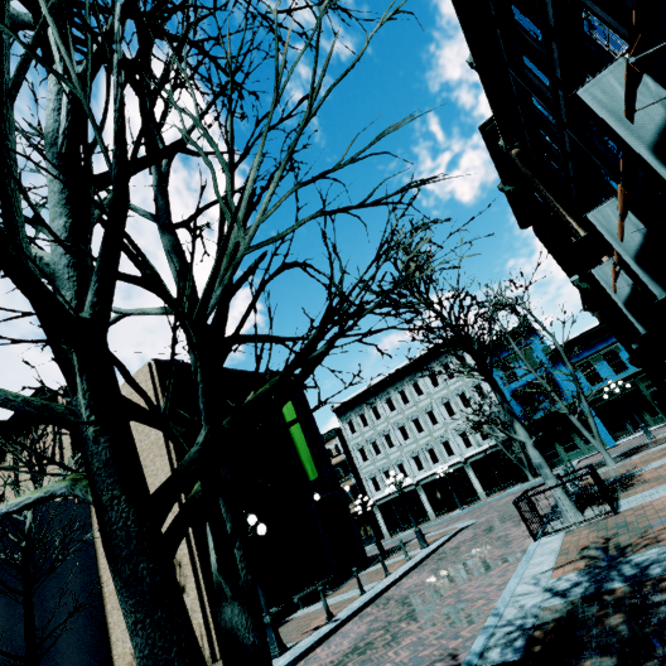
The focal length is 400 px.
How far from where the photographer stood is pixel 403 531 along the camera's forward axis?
36.7m

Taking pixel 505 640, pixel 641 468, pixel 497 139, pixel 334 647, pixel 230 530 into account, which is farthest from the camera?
pixel 497 139

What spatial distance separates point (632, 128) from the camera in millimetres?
6283

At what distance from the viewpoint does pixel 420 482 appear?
120ft

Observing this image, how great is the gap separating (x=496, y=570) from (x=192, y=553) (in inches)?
426

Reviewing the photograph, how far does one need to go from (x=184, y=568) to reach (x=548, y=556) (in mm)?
12461

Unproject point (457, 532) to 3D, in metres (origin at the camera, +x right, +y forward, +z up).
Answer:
(6.08, 19.52, -9.84)

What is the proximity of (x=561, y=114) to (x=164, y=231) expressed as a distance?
1204 centimetres

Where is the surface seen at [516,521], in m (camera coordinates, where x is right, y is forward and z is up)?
(7.15, 15.52, -7.39)

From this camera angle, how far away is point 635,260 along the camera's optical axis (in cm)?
1013

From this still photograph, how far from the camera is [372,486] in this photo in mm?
39150

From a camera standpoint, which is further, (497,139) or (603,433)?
(603,433)

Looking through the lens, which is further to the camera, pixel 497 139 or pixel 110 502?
pixel 497 139

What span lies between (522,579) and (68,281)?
885 centimetres

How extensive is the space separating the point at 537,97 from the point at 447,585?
14.0m

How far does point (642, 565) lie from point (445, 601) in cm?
464

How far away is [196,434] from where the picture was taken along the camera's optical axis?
274cm

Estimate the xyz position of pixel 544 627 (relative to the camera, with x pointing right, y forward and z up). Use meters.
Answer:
(2.79, 5.23, -3.91)

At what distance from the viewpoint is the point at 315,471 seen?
833 inches

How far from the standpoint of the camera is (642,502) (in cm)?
924

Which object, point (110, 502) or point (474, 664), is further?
point (474, 664)

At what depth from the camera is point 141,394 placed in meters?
1.68

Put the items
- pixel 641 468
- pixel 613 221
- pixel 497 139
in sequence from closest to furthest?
pixel 613 221
pixel 641 468
pixel 497 139
